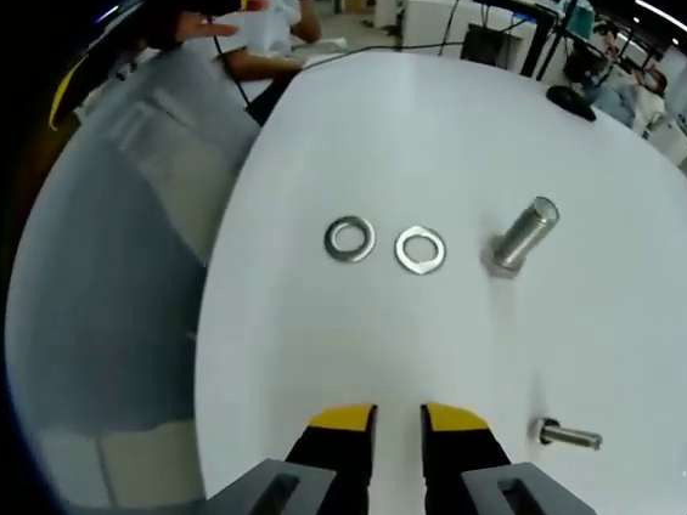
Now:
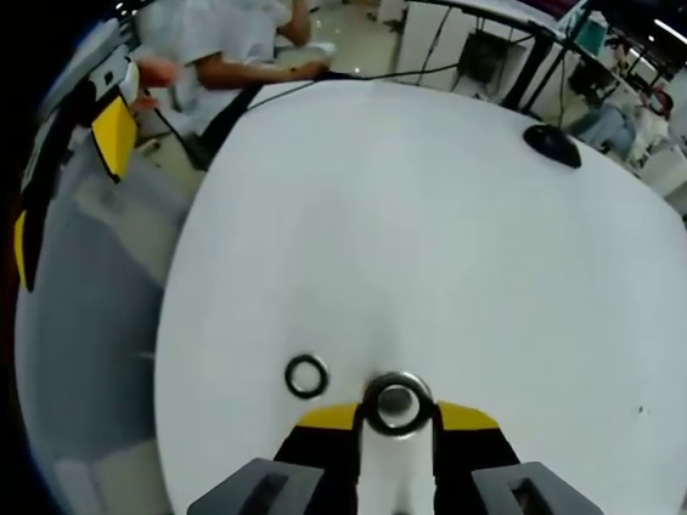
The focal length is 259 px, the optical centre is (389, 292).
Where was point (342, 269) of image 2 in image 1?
[435, 164]
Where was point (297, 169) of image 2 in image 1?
[368, 102]
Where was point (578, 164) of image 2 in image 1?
[594, 118]
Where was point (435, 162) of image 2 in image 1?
[485, 104]
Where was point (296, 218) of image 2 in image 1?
[379, 130]
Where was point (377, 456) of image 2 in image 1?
[506, 339]
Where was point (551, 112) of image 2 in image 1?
hidden
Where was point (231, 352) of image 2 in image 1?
[321, 239]
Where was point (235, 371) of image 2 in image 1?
[326, 258]
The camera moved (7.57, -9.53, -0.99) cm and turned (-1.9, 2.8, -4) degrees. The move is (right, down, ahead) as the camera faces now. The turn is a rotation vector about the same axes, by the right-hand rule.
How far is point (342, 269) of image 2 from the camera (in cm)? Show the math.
In image 1: (435, 164)
Lens distortion: too large to triangulate
Depth ≈ 20.9 cm
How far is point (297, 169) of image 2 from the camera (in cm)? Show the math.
In image 1: (368, 102)
Lens distortion: too large to triangulate
Depth ≈ 23.4 cm
